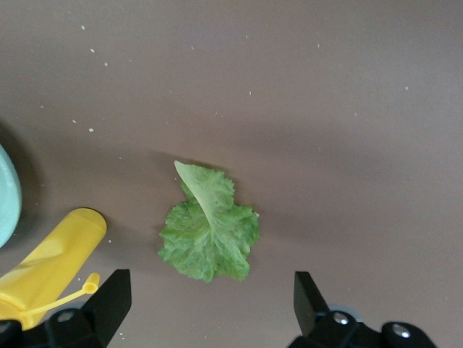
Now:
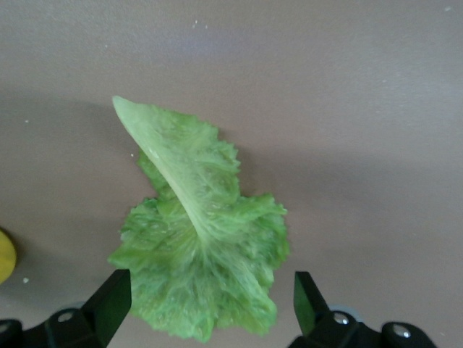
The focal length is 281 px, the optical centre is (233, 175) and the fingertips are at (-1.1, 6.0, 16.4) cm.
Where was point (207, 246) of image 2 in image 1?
[213, 231]
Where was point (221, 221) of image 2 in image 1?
[222, 219]
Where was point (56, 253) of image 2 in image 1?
[128, 227]
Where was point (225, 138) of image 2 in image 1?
[227, 175]
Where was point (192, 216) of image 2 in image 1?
[207, 216]
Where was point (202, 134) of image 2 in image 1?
[216, 177]
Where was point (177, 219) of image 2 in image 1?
[198, 216]
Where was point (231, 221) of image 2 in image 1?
[228, 220]
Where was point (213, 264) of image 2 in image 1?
[216, 240]
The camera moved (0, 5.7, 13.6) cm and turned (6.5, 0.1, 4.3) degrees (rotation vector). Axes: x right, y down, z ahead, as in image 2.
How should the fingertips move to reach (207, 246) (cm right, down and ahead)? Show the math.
In image 1: (213, 231)
Lens distortion: small
With the camera's turn undone = (213, 231) rotated by (-6.5, -0.1, -4.3) degrees = (218, 266)
Shift in y = 266 - 246 = 20 px
Pixels from centre = 266 - 175 = 91 px
Depth = (focal length × move down - pixels from centre × move ahead) / shift = (281 × 5.7 - 91 × 13.6) / 20 = (1601.7 - 1237.6) / 20 = 364.1 / 20 = 18.2 cm
Right of the camera = (x - centre x) × depth / focal length = (207 - 233) × 18.2 / 281 = -1.7 cm
Down from the camera = (y - centre y) × depth / focal length = (246 - 175) × 18.2 / 281 = 4.6 cm
From the fingertips = (right, down, depth) - fingertips = (-1.7, 4.6, 18.2) - (-1.1, 6.0, 16.4) = (-0.6, -1.4, 1.8) cm
Between the fingers? no
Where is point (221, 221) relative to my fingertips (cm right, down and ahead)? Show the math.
In image 1: (222, 219)
Lens distortion: small
With the camera's turn undone = (222, 219) rotated by (-6.5, -0.1, -4.3) degrees = (226, 253)
Shift in y = 253 - 221 = 32 px
Pixels from centre = 253 - 175 = 78 px
Depth = (focal length × move down - pixels from centre × move ahead) / shift = (281 × 5.7 - 78 × 13.6) / 32 = (1601.7 - 1060.8) / 32 = 540.9 / 32 = 16.9 cm
Right of the camera = (x - centre x) × depth / focal length = (221 - 233) × 16.9 / 281 = -0.7 cm
Down from the camera = (y - centre y) × depth / focal length = (221 - 175) × 16.9 / 281 = 2.8 cm
From the fingertips = (right, down, depth) - fingertips = (-0.7, 2.8, 16.9) - (-1.1, 6.0, 16.4) = (0.4, -3.2, 0.5) cm
Between the fingers? no
